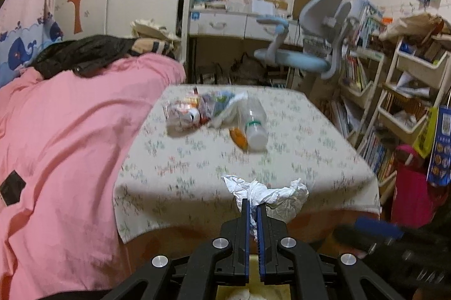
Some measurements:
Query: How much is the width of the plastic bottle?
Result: 5.8 centimeters
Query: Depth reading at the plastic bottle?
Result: 39.9 centimeters
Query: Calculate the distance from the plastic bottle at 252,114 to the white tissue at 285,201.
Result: 29.7 centimeters
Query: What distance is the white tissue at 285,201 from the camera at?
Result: 12.6 centimeters
